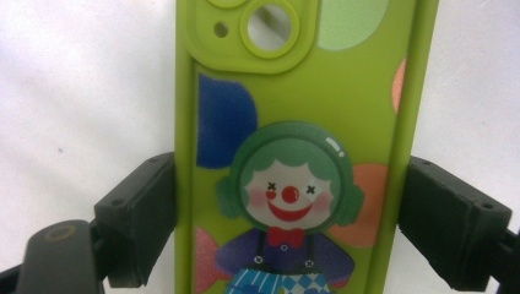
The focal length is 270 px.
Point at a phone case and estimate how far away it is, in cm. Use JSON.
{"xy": [298, 94], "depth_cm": 7.2}
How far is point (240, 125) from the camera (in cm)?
7.4
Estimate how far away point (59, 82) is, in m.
0.094
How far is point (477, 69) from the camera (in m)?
0.093
